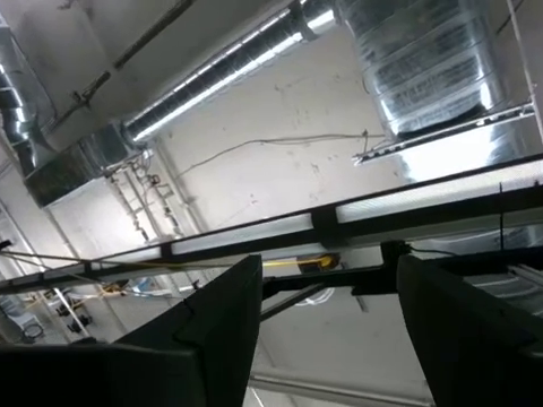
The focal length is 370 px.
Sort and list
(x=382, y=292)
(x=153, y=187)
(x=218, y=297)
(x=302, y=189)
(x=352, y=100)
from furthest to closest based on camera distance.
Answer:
(x=153, y=187) > (x=302, y=189) > (x=352, y=100) > (x=382, y=292) > (x=218, y=297)

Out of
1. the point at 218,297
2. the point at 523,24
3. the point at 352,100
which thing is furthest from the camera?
the point at 352,100

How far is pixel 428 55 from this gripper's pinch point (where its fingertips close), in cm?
40.2

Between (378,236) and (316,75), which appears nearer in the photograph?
(378,236)

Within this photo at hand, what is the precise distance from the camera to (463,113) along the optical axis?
418 millimetres

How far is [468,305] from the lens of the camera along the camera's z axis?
6.9 centimetres

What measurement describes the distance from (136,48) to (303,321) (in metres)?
0.60

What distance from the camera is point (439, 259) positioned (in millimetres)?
357

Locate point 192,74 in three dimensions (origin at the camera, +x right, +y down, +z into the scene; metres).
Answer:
(-0.120, -0.201, 0.579)

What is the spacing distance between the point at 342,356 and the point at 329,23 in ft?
1.98

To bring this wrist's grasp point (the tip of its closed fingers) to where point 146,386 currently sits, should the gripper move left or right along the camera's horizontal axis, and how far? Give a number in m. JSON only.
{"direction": "left", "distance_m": 0.032}

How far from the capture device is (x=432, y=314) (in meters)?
0.08

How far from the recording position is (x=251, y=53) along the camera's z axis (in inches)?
21.01

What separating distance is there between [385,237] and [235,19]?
1.324 ft

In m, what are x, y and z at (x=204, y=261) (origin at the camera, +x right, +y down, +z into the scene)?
(-0.095, 0.083, 0.530)

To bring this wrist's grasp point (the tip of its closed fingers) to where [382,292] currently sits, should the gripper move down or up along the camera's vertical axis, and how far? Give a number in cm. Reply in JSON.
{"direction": "down", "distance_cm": 7.1}

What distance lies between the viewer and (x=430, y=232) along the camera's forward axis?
0.46m

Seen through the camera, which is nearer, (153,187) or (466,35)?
(466,35)

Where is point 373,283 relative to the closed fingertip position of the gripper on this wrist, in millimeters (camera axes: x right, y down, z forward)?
(87, 62, 261)

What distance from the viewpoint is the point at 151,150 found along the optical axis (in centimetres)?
66.3

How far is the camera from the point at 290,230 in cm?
50.2

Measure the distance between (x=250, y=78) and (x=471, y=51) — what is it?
1.045ft

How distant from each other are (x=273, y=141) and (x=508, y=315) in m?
0.56

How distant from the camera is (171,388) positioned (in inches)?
1.90

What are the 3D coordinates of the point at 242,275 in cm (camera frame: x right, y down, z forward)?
(-0.7, 1.7, 9.0)

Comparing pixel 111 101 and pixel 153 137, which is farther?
pixel 111 101

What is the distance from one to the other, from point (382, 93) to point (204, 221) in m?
0.40
